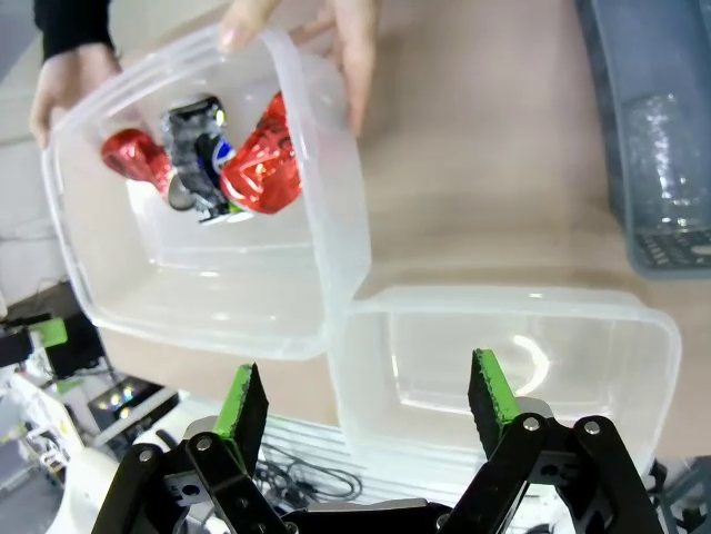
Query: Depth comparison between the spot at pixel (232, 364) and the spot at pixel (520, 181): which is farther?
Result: The spot at pixel (232, 364).
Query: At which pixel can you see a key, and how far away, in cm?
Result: Key not found.
